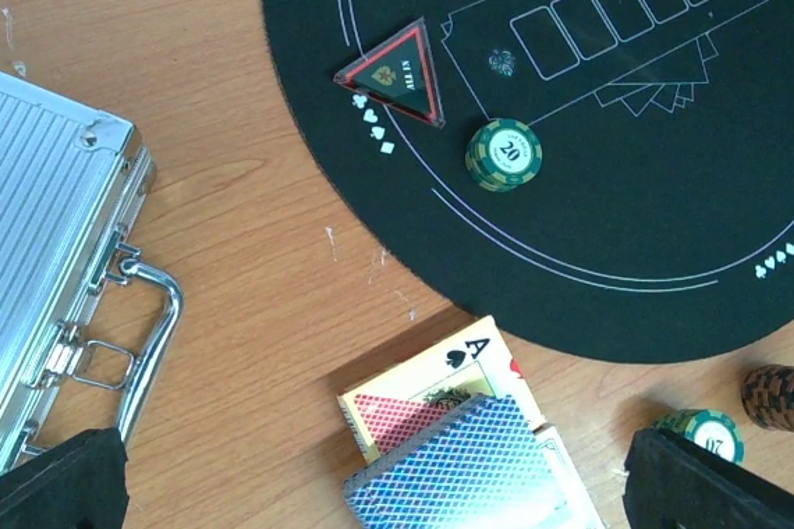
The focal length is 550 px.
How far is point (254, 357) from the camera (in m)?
0.284
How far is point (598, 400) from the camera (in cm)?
32.3
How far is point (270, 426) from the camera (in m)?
0.279
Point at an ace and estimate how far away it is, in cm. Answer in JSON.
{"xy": [442, 384], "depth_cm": 28.3}
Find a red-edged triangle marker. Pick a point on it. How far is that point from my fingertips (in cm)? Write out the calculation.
Where the fingertips would meet: pixel (376, 463), depth ≈ 9.5 cm
Red-edged triangle marker: pixel (396, 73), depth ≈ 32.3 cm
Ahead = object depth - fingertip depth = 32.3 - 9.5 = 22.8 cm
Right of the fingertips ≈ 1.4 cm
Down from the fingertips ≈ -15.0 cm
Straight-line distance = √(ahead² + right² + down²) = √(22.8² + 1.4² + (-15.0)²) = 27.3 cm
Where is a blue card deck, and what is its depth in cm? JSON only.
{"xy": [468, 493], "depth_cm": 25.9}
